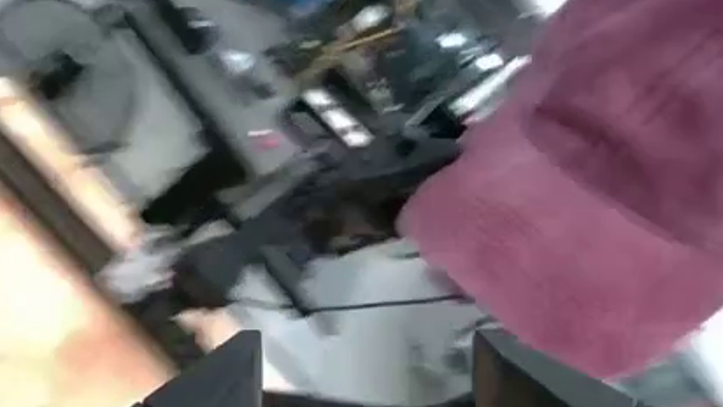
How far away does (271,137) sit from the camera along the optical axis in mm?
1220

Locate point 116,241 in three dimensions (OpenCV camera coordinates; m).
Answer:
(-0.350, 0.053, 0.782)

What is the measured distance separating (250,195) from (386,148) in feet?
2.37

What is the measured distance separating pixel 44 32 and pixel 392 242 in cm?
191.3

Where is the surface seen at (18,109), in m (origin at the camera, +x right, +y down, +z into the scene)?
(-0.481, -0.133, 0.766)

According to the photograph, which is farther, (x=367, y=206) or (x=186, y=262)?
(x=186, y=262)

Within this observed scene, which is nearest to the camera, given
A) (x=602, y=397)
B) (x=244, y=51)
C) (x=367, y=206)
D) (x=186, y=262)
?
(x=602, y=397)

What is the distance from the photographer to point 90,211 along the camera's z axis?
0.77 metres

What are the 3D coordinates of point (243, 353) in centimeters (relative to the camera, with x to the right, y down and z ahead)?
(-2.0, 2.5, 9.1)

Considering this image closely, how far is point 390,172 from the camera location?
0.35 meters

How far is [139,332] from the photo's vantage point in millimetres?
720

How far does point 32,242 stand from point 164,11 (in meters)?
0.60

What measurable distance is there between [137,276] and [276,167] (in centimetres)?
44.7

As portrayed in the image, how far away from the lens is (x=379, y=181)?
0.36 meters

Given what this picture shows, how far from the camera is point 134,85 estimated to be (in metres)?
1.99

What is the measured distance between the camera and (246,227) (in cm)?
72.1

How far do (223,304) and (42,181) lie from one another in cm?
29.3

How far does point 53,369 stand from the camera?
1.862 feet

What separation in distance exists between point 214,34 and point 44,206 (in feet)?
1.88

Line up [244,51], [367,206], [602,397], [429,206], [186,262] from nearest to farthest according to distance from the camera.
[602,397], [429,206], [367,206], [186,262], [244,51]

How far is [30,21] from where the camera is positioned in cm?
185.3

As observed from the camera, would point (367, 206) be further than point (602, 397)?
Yes
